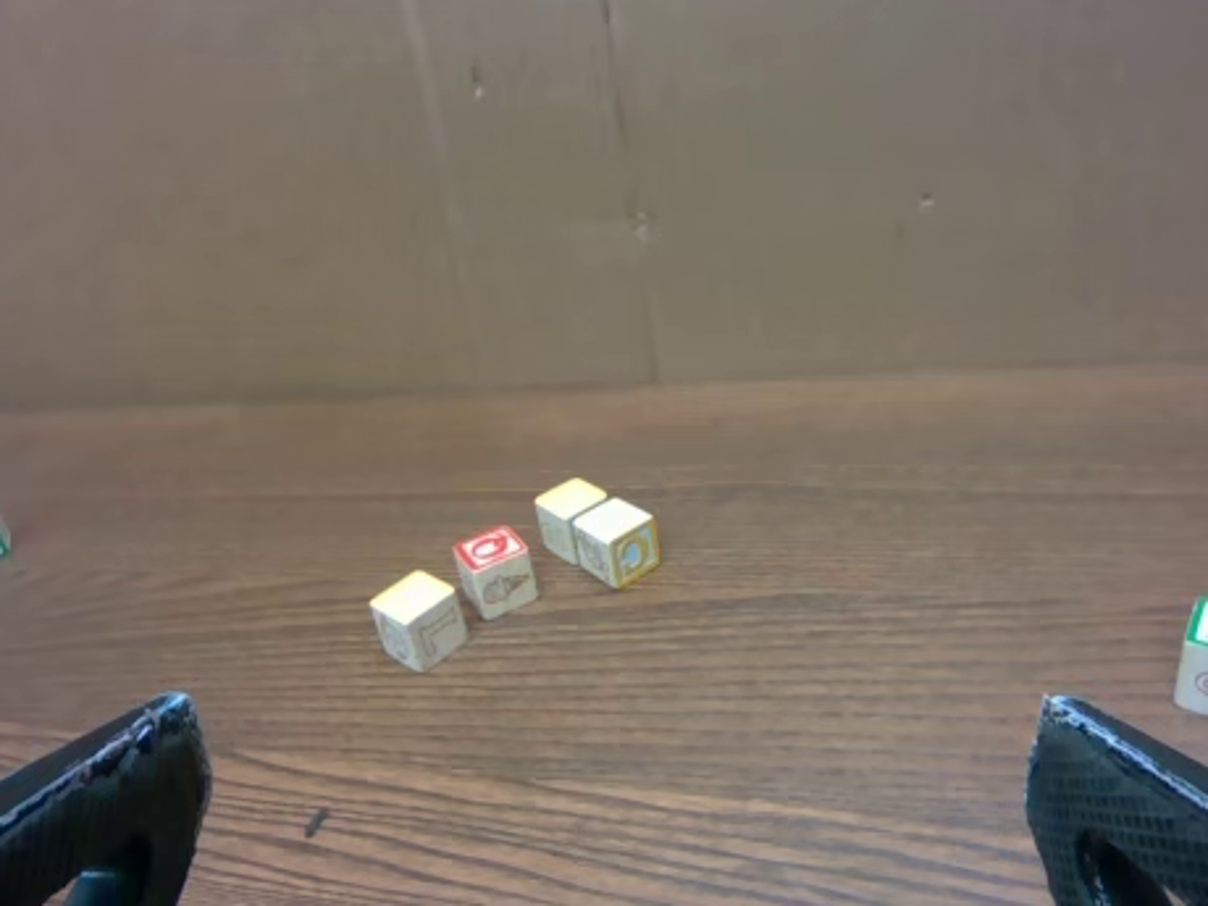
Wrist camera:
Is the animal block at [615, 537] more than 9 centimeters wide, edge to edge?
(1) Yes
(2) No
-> 2
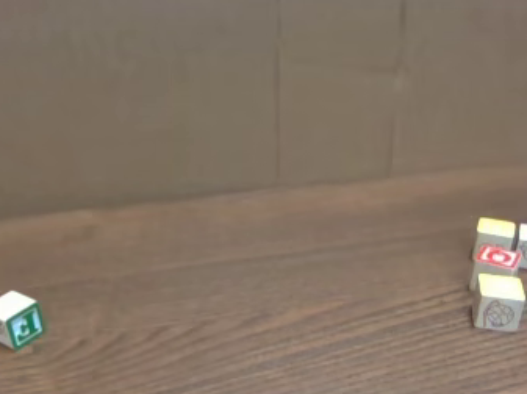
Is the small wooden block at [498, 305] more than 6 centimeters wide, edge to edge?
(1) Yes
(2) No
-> 2
